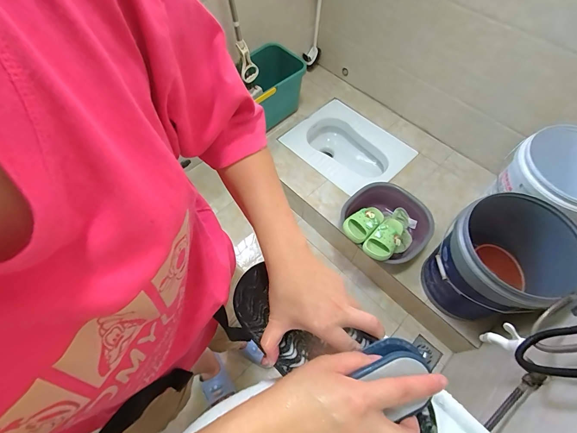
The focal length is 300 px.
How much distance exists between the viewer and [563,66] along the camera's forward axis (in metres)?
0.926

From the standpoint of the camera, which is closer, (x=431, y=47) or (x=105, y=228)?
(x=105, y=228)

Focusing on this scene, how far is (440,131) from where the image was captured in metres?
1.366

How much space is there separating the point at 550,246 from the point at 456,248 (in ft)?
0.828

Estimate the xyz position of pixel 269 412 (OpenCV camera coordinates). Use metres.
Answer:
(-0.014, 0.147, 0.226)

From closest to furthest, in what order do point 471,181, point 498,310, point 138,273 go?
point 138,273 → point 498,310 → point 471,181

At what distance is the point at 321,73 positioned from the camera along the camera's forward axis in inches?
65.42

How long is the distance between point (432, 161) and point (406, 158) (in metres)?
0.113

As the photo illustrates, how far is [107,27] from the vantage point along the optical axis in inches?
6.45

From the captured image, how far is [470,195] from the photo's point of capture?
1.332 meters

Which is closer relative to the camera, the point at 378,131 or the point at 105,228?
the point at 105,228

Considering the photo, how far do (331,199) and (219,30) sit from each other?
1.062m

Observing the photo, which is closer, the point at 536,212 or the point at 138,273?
the point at 138,273

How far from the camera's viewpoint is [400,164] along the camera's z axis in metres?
1.394

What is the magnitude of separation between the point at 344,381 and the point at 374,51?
1467mm

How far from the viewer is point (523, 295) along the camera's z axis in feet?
2.326

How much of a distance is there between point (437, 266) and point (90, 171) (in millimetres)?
974

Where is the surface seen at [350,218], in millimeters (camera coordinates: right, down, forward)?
(225, 9, 1088)

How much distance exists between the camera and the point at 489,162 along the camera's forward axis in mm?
1282

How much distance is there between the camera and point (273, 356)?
1.034 ft

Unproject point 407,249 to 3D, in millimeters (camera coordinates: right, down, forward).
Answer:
(444, 125, 1124)

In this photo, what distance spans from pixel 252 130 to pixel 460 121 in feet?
4.107

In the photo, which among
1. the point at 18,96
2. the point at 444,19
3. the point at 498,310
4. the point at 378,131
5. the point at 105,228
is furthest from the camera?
the point at 378,131
